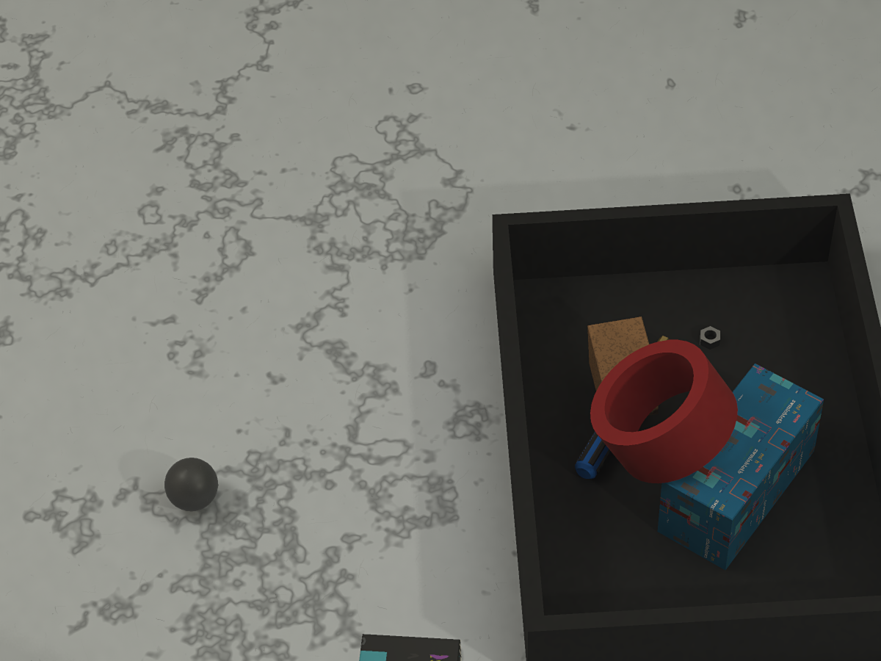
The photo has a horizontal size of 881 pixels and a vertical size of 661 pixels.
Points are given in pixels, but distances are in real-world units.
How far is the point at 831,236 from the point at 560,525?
0.36 m

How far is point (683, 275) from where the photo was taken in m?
1.79

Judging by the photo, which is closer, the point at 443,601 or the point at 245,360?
the point at 443,601

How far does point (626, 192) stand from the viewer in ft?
6.07

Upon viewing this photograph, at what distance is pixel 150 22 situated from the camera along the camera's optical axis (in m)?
2.01

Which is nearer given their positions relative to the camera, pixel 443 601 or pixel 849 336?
pixel 443 601

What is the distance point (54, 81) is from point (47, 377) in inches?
13.86

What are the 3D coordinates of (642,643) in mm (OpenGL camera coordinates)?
(146, -228, -1513)

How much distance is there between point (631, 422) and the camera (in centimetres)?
161.5

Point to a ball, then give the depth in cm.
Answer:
(191,484), 162.5 cm

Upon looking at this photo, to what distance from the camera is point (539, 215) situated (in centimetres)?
173.8

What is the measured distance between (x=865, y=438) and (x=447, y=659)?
1.892 ft

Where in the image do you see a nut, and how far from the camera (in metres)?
(712, 333), 1.740 metres

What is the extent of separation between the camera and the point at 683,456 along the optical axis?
1.55m

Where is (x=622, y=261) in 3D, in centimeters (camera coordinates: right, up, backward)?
(15.5, 5.9, -177.7)

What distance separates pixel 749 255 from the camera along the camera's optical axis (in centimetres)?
177.8

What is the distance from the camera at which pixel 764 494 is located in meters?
1.59

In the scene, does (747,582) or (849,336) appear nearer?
(747,582)

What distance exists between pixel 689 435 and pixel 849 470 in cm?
18.8
